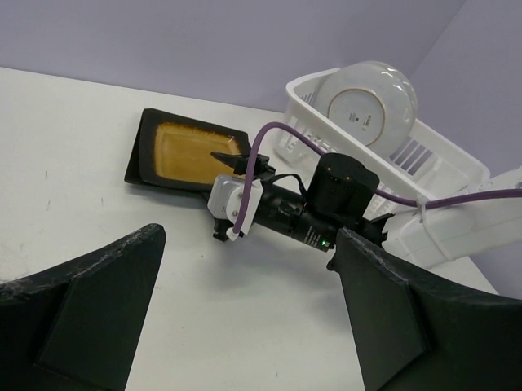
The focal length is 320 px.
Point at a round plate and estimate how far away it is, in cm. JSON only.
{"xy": [363, 98], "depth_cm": 65.5}
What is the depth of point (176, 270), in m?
0.419
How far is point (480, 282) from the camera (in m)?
0.658
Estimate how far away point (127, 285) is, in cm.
11.0
